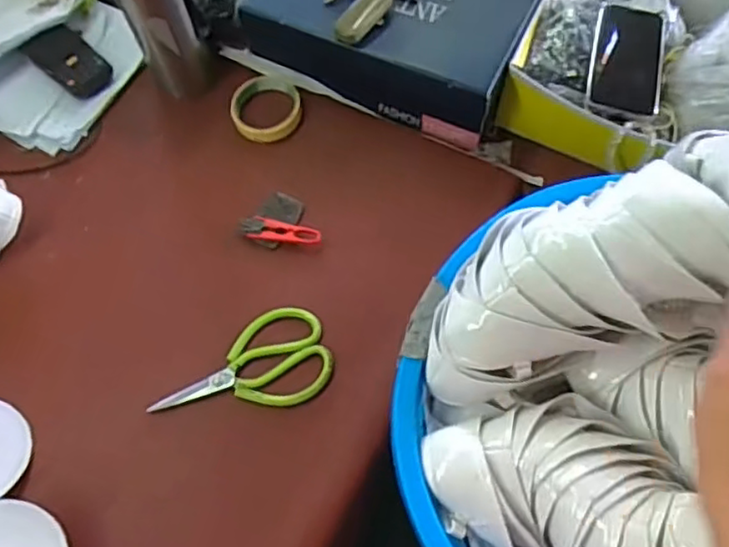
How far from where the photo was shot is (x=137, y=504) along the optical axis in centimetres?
64.7

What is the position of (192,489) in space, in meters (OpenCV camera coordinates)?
(-0.168, 0.211, 0.650)

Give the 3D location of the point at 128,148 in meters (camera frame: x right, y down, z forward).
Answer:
(-0.283, -0.149, 0.796)

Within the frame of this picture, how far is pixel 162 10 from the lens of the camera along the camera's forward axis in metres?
0.709

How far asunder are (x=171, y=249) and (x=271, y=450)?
0.840 ft

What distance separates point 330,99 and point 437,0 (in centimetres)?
16.8

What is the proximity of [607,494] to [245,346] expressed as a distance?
371 mm

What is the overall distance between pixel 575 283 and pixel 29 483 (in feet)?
1.803

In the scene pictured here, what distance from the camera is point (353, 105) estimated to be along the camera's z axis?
0.809m

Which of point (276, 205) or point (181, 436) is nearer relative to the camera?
point (181, 436)

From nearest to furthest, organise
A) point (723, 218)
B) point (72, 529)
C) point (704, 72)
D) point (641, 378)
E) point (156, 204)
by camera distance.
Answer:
point (723, 218), point (641, 378), point (72, 529), point (704, 72), point (156, 204)

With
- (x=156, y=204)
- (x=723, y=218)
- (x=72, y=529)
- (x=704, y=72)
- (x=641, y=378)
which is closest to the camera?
(x=723, y=218)

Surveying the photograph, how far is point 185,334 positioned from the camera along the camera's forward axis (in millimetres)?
723

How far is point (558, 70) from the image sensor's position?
0.734m

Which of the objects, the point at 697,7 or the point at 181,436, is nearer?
the point at 181,436

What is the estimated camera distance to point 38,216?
0.755 metres

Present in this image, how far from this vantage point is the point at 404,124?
2.624ft

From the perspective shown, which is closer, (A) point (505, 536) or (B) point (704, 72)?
(A) point (505, 536)

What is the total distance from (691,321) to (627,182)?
132mm

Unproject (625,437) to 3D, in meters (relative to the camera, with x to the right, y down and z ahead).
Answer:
(0.220, 0.138, 0.560)

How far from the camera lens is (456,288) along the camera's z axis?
56.5 cm

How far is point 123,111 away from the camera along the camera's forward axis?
0.808 meters

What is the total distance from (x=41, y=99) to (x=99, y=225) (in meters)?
0.167
